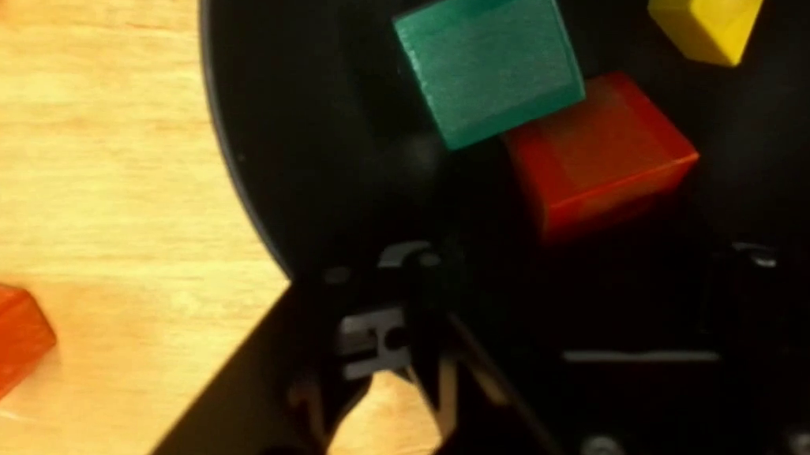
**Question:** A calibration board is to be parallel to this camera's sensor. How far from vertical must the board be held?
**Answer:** 68 degrees

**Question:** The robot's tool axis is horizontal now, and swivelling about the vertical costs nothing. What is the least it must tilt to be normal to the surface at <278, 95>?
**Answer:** 23 degrees

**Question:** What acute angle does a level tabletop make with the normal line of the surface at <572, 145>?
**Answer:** 30 degrees

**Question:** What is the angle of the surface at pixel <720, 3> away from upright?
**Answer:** 81 degrees

